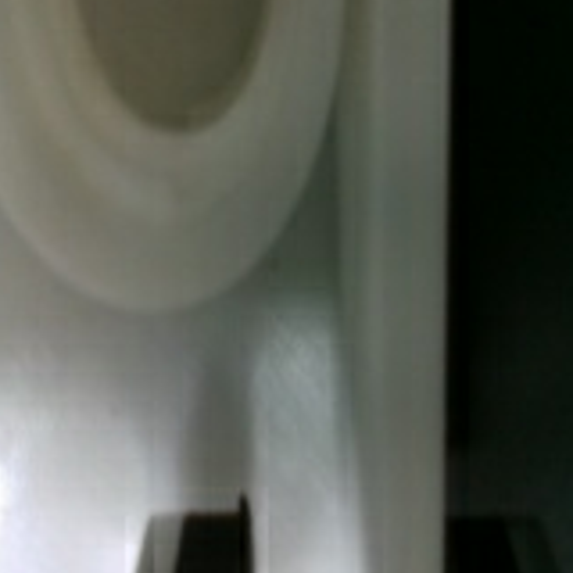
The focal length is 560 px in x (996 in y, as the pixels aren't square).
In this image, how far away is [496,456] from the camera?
0.09m

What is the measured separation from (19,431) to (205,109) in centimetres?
4.1

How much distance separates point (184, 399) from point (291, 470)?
19 mm

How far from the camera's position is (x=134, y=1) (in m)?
0.08

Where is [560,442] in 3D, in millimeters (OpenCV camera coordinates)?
(46, 15, 94)

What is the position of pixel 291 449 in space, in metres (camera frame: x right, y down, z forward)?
(0.001, 0.015, 0.093)

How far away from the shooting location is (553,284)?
3.61 inches

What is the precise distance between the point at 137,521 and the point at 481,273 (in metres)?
0.06

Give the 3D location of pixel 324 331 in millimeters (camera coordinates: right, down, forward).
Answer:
(6, 4, 86)

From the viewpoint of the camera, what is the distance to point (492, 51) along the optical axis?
82mm

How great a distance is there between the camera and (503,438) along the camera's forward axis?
8.6 centimetres

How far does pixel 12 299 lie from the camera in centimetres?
8.4

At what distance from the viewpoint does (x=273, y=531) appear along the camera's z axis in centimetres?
9.6

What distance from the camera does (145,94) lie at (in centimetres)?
7.7

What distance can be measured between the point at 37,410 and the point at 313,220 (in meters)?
0.04

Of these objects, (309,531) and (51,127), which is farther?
(309,531)

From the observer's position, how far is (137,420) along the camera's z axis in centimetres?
9.0

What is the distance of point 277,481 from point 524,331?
1.63 inches
